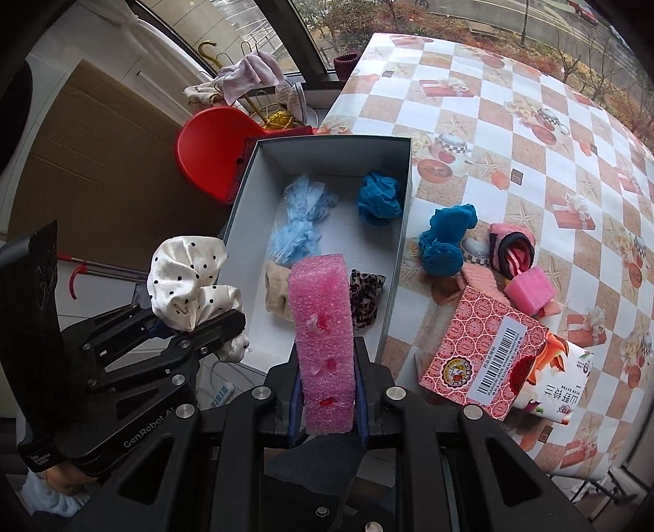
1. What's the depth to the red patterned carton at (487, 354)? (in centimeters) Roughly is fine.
14
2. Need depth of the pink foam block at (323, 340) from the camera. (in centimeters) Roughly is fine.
8
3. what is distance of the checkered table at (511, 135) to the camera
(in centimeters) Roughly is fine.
28
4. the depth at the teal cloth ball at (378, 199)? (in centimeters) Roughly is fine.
27
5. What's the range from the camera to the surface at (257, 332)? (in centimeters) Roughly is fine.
36
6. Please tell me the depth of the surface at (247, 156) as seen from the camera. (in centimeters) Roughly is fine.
73
